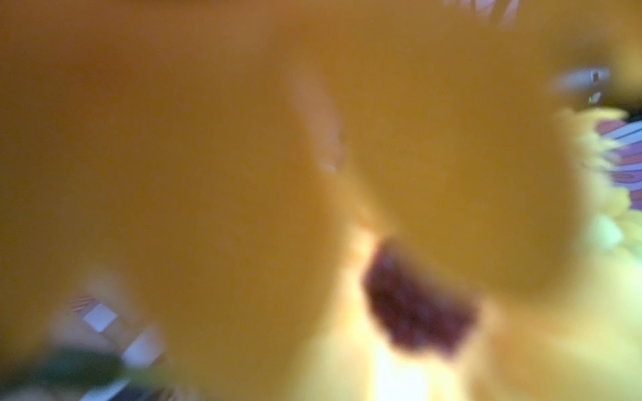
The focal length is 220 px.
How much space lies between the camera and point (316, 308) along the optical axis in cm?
8.4

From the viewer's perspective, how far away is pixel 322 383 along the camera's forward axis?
98 millimetres

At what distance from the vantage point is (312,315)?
8.3 centimetres

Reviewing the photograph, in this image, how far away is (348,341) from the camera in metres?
0.080

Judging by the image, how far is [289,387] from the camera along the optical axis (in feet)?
0.200
